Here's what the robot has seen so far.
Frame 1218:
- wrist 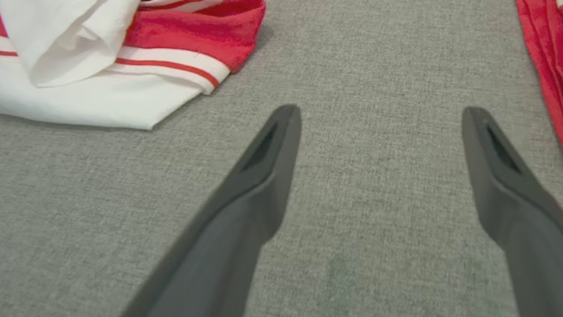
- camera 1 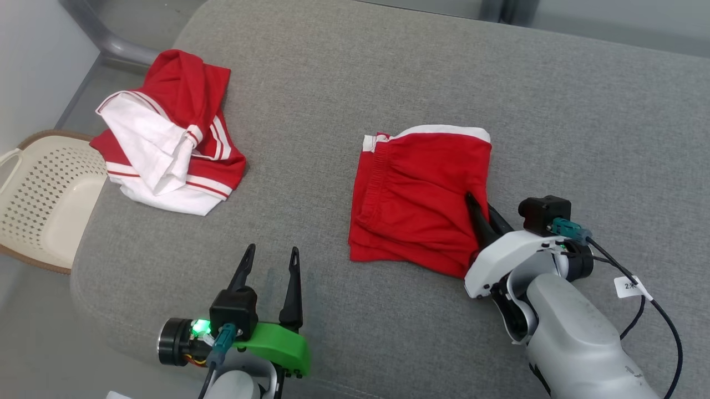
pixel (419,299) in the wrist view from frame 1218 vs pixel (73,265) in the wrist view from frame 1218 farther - pixel (73,265) in the wrist view from frame 1218
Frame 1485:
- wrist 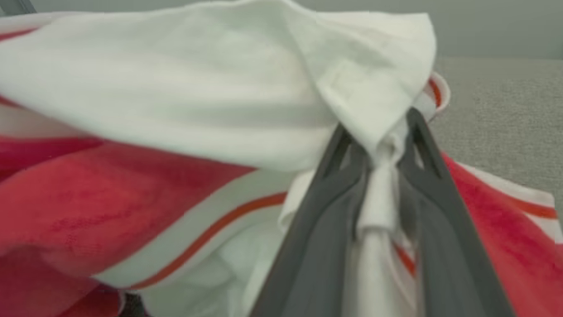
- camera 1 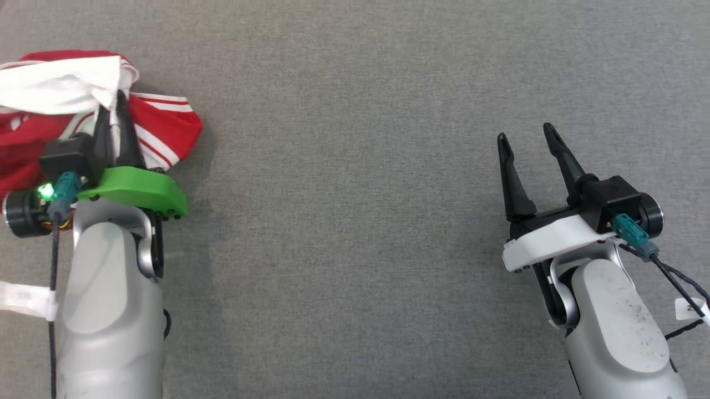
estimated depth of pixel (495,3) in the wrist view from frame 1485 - 50.5cm
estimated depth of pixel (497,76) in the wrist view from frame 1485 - 26.4cm
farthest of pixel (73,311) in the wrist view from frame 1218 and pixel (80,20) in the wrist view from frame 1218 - pixel (80,20) in the wrist view from frame 1218
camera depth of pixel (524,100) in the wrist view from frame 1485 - 23.7cm
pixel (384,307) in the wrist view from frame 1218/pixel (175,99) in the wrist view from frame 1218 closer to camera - pixel (384,307) in the wrist view from frame 1218
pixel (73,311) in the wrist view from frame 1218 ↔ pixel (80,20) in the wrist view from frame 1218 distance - 13.8cm
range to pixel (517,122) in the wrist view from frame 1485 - 22.2cm
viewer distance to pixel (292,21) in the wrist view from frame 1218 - 23.5cm
